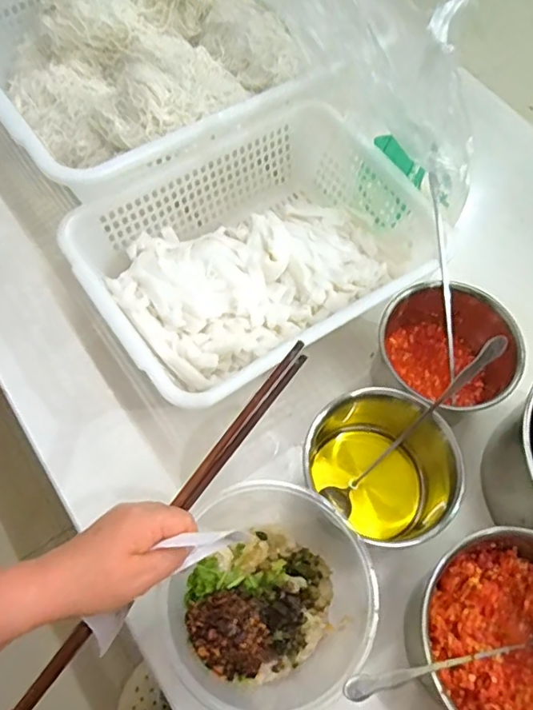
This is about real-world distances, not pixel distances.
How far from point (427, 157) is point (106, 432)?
43.5cm

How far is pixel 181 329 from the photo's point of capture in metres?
0.553

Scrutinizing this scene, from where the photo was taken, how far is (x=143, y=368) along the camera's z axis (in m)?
0.511

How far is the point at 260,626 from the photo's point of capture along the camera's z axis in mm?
450

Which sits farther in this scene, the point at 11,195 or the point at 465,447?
the point at 11,195

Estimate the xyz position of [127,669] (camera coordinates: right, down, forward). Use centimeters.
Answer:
(-28.6, 64.9, 114.3)

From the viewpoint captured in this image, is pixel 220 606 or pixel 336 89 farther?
pixel 336 89

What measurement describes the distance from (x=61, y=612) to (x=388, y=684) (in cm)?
22.5

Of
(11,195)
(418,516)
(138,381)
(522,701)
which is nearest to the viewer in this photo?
(522,701)

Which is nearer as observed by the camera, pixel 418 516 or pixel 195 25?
pixel 418 516

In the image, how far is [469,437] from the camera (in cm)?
59.8

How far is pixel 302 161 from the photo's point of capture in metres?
0.707

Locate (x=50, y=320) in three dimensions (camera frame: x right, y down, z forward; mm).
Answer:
(-250, -40, 642)

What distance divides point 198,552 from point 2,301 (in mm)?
403

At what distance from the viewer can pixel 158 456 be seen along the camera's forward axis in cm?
57.4

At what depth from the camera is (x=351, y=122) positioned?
0.571 meters

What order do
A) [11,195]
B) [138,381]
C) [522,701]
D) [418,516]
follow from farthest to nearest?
[11,195], [138,381], [418,516], [522,701]

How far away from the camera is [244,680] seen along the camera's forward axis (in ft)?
1.460

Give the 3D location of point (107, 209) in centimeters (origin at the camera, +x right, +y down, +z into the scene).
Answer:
(-17.1, -15.6, 59.7)

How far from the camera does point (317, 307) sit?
1.924 feet

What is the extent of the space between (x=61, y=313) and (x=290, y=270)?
27.2 cm

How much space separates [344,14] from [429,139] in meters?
0.194

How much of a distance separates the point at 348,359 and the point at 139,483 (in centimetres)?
26.3
